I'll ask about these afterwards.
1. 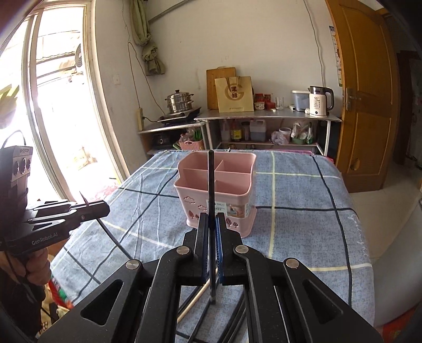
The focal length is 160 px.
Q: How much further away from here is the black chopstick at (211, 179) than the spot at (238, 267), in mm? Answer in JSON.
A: {"value_mm": 52}
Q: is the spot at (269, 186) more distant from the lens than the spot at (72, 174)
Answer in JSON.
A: {"value": false}
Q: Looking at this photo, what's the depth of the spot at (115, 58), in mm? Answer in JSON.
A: {"value_mm": 1018}
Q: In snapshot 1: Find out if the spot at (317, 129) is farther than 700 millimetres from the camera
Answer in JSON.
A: {"value": true}
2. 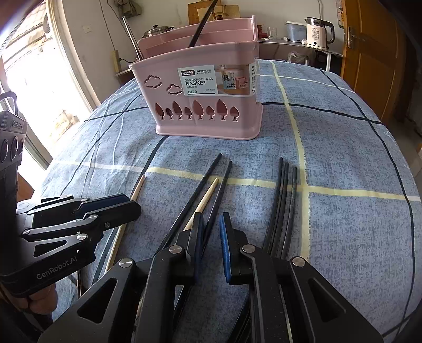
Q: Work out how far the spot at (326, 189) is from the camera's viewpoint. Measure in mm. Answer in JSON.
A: {"value_mm": 122}
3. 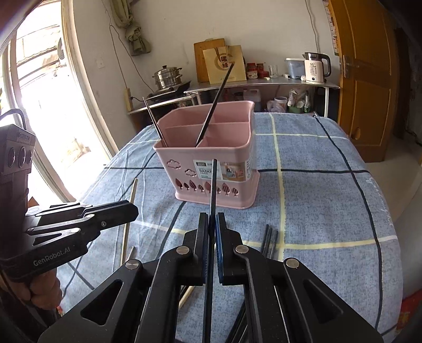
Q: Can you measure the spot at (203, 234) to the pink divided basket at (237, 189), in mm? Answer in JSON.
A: {"value_mm": 149}
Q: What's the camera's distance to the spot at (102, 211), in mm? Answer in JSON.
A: {"value_mm": 118}
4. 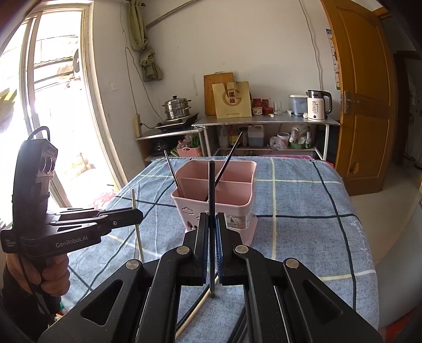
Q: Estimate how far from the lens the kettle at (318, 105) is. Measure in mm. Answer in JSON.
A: {"value_mm": 897}
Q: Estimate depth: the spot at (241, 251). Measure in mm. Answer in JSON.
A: {"value_mm": 76}
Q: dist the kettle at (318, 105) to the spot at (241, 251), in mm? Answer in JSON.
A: {"value_mm": 1254}
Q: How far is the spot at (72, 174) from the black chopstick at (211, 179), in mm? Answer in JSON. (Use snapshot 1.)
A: {"value_mm": 4269}
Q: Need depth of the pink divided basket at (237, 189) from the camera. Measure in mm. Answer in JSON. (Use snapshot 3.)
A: {"value_mm": 233}
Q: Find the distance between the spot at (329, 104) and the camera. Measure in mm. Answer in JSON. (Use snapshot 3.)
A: {"value_mm": 900}
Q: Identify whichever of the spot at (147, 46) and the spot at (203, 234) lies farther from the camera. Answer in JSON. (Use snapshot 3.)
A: {"value": "spot at (147, 46)"}
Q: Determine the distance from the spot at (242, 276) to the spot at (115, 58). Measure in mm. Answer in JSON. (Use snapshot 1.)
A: {"value_mm": 1762}
